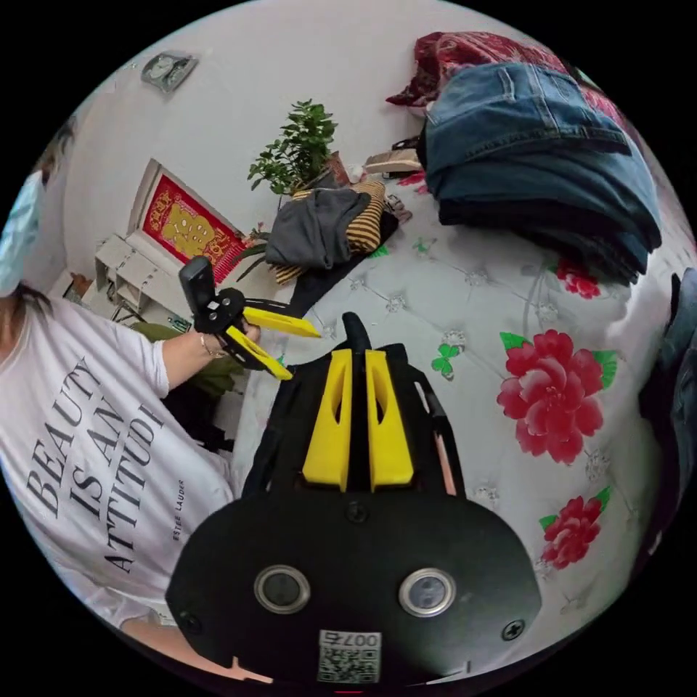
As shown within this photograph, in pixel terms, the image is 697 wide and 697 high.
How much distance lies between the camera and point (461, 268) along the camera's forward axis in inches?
11.64

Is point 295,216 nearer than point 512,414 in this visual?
No

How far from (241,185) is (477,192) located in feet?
4.844

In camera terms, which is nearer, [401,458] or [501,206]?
[401,458]

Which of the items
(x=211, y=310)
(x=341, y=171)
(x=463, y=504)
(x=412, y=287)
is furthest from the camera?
(x=341, y=171)

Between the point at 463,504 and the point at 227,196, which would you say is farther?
the point at 227,196

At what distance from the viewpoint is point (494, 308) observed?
23.8 cm

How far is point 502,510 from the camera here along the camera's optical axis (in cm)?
13.4

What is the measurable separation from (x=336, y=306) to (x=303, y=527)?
1.359 feet

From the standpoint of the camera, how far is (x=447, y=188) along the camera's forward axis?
0.222 m

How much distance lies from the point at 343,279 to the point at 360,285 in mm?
66

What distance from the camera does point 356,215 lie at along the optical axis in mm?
382

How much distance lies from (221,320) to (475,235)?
46.1cm

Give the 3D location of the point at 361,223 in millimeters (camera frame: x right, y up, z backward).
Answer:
(26, 277, -381)

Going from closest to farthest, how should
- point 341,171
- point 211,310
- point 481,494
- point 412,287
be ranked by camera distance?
1. point 481,494
2. point 211,310
3. point 412,287
4. point 341,171

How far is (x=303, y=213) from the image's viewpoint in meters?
0.416

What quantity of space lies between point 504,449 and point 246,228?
5.805 ft

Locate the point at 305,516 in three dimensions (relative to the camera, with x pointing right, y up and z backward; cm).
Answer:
(-1.1, -4.3, -4.3)

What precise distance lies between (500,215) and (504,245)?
0.207 feet

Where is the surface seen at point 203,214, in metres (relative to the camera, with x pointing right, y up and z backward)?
(-1.235, 1.188, -1.218)

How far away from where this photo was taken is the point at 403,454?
6.4cm

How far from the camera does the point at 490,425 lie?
0.185 m

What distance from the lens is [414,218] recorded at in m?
0.432
